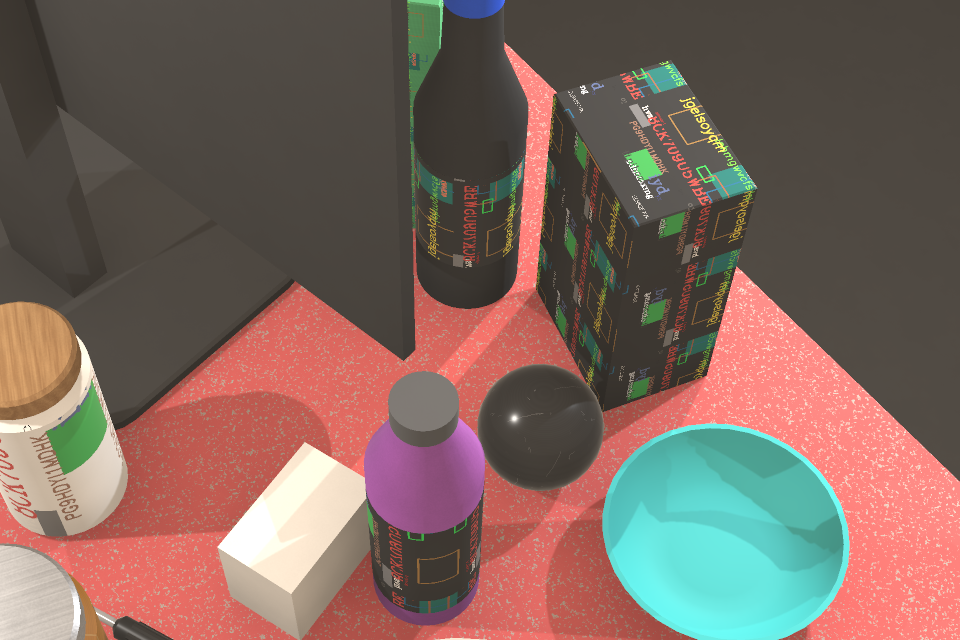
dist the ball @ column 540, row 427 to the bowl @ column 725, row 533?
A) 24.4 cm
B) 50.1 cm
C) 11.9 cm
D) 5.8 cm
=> C)
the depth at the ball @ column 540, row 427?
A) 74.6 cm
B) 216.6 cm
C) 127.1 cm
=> A)
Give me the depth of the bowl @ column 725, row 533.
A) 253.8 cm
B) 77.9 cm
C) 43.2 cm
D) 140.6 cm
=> B)
